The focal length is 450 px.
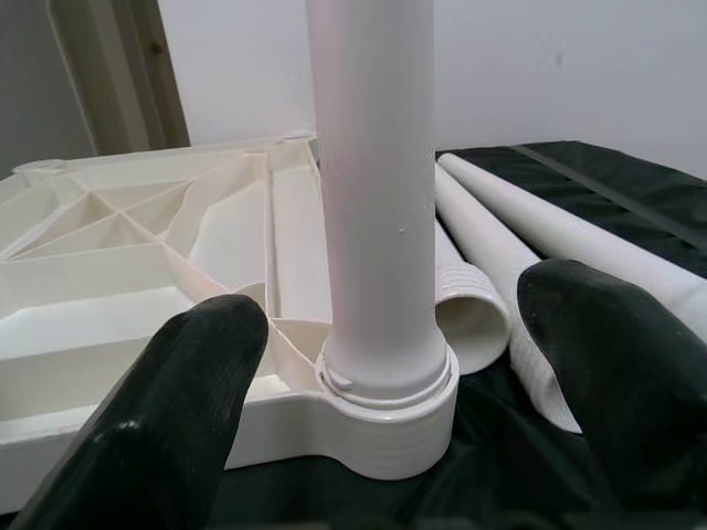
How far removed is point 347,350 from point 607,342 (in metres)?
0.09

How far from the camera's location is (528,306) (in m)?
0.10

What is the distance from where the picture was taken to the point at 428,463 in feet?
0.52

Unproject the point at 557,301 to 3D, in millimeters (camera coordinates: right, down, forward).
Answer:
(39, 8, 85)

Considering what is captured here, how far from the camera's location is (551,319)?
0.09 meters

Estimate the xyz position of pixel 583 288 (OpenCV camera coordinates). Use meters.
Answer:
(0.041, 0.005, 0.079)

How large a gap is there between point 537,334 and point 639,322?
0.03m

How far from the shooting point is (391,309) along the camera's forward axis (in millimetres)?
140

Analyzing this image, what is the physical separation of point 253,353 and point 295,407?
7.5 cm

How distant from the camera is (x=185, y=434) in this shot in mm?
63

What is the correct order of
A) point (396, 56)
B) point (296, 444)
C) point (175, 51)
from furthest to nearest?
point (175, 51) > point (296, 444) > point (396, 56)

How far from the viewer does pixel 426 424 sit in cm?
14.7

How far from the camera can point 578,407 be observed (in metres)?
0.08

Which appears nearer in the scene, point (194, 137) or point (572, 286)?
point (572, 286)

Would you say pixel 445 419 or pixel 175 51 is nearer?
pixel 445 419

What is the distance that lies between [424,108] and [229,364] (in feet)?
0.28

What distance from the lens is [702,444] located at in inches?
2.24

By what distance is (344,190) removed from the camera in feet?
0.41

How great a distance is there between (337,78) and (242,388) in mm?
80

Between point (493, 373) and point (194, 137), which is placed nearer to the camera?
point (493, 373)

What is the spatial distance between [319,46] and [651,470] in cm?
11.4

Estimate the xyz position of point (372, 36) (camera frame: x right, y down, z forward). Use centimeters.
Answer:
(0.4, -5.6, 11.1)

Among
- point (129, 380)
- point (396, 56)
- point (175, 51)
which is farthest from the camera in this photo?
point (175, 51)
